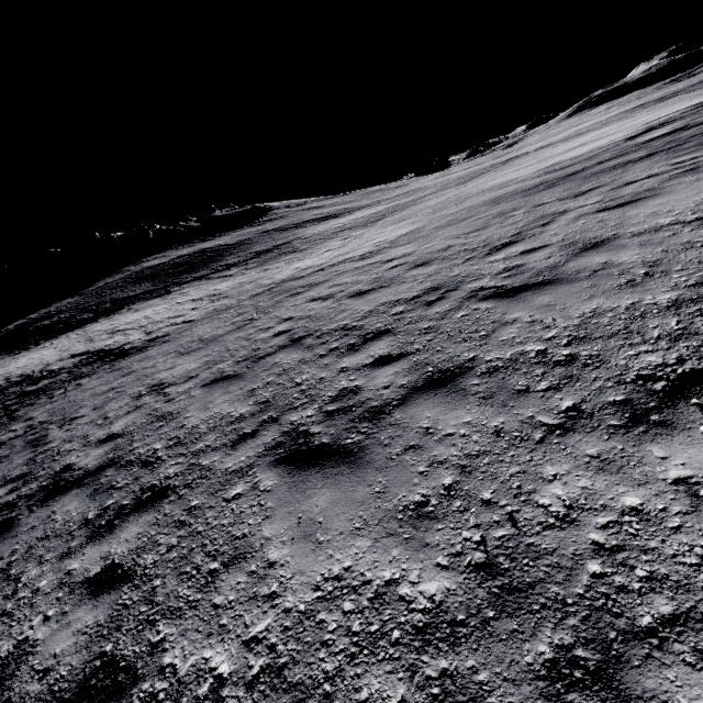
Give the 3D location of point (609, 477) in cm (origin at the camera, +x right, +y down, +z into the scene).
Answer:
(182, 89, 248)

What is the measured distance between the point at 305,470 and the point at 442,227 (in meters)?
11.9

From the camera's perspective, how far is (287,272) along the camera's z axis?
19188 mm

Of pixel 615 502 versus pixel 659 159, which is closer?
pixel 615 502

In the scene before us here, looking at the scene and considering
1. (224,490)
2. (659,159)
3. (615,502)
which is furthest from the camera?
(659,159)

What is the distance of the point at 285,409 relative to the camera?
5.19 metres

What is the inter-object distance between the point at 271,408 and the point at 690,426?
183 inches

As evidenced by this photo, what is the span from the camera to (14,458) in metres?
8.38

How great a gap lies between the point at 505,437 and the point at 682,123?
719 inches

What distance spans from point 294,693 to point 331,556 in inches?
32.6

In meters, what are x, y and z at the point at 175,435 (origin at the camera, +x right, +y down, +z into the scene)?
(-2.95, 1.41, 5.89)

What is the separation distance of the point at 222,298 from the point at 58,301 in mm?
37572

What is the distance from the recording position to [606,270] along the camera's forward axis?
5094 millimetres

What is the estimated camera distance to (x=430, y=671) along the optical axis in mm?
1944

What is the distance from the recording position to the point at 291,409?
16.8 feet

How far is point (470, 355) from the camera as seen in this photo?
452 centimetres

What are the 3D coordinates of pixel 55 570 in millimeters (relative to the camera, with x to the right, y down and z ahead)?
(-3451, 2555, 4098)

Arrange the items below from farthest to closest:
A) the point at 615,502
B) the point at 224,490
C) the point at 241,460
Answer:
the point at 241,460
the point at 224,490
the point at 615,502

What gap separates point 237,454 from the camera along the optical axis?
15.2ft

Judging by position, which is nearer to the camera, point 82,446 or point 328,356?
point 328,356

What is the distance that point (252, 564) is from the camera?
3037 mm

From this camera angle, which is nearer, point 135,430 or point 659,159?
point 135,430

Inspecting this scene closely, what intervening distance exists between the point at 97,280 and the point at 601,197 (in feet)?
193
